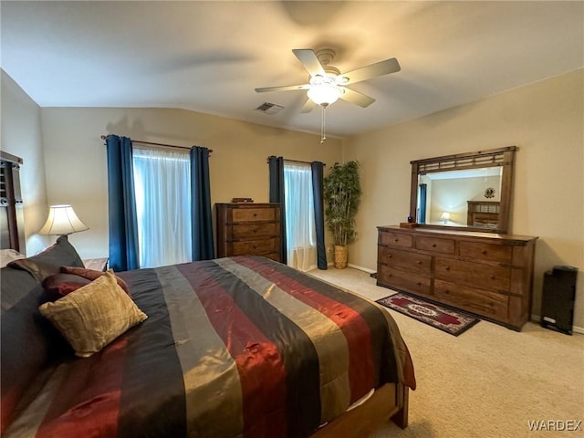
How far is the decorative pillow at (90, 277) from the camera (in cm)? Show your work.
Opposite edges: (61, 267), (129, 288)
True size ≈ 39.7 cm
Size in the image = sqrt((129 - 61)^2 + (288 - 267)^2) = 71 px
Focal length ≈ 250 px
Distance = focal length * true size / size in the image = 250 * 39.7 / 71 = 139.8 cm
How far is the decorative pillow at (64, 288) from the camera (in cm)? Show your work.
Opposite edges: (47, 300), (88, 279)
True size ≈ 20.9 cm
Size in the image = sqrt((88 - 47)^2 + (300 - 279)^2) = 46 px
Distance = focal length * true size / size in the image = 250 * 20.9 / 46 = 113.6 cm
